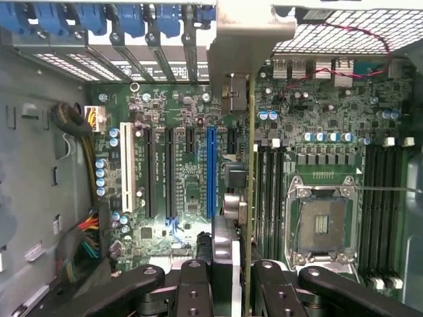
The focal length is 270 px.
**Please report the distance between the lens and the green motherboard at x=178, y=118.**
26.0 centimeters.

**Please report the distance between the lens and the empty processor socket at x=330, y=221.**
27.3 centimeters.

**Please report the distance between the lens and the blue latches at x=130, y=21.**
13.7 centimeters.

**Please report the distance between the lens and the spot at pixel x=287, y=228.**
27.3 centimeters.

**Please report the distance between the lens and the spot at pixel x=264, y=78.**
25.7 centimeters.

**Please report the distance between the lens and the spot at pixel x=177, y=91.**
25.8 centimeters.

